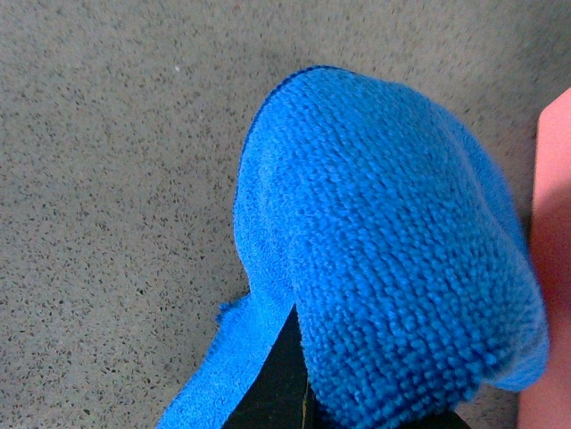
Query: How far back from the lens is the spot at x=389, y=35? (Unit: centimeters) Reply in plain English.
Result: About 24.9cm.
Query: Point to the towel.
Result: x=393, y=242
